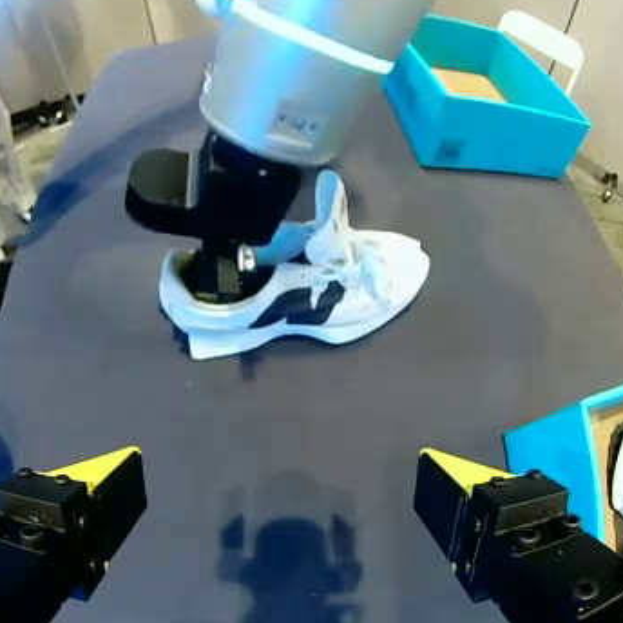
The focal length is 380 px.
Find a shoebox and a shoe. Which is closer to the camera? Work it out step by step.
Shoebox: pixel (477, 105), depth ~ 42.0 cm
Shoe: pixel (359, 277), depth ~ 37.5 cm
Depths: 37.5 < 42.0
Closer to the camera: shoe
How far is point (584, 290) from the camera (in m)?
0.440
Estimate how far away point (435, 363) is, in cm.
40.3
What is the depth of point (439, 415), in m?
0.378
